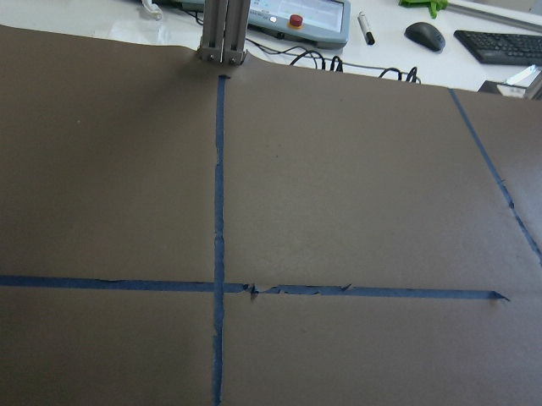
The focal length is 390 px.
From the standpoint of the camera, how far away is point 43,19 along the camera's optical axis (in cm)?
76.0

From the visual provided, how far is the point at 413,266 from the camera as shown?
0.443 metres

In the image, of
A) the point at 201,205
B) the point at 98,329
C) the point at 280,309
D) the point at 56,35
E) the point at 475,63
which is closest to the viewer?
the point at 98,329

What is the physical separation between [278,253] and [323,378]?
0.426 ft

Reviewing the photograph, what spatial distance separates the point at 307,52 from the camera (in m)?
0.838

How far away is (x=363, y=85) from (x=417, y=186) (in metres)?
0.215

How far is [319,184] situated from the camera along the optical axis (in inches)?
19.37

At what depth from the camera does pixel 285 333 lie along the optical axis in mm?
366

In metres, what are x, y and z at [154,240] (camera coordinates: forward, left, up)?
(0.399, 0.118, -0.036)

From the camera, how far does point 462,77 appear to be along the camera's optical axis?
94.6cm

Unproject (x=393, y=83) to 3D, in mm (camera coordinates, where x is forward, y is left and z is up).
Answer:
(669, -207, 208)

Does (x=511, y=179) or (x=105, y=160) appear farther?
(x=511, y=179)

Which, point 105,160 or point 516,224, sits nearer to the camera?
point 105,160

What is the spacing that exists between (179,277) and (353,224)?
208 millimetres

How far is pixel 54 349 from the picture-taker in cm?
32.1

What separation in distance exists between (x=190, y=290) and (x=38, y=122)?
0.925 ft

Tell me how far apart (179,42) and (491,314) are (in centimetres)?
72.2

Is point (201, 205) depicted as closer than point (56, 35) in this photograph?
Yes

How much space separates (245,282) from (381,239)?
0.564 ft

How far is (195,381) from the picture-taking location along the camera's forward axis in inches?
12.87

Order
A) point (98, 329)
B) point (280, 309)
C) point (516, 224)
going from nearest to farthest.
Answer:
point (98, 329), point (280, 309), point (516, 224)

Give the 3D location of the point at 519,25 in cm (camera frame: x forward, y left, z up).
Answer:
(122.0, -77.4, 56.1)

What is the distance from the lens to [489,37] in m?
1.081
